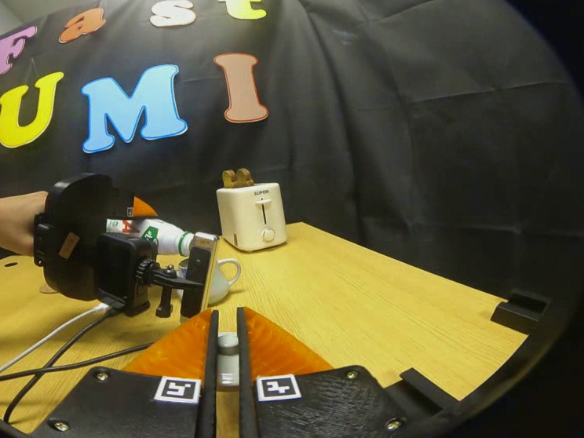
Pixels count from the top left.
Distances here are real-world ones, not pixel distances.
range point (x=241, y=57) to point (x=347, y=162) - 0.58 m
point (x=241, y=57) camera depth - 0.74 m
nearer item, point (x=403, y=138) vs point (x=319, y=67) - Point (x=403, y=138)
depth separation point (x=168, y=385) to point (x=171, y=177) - 0.64 m
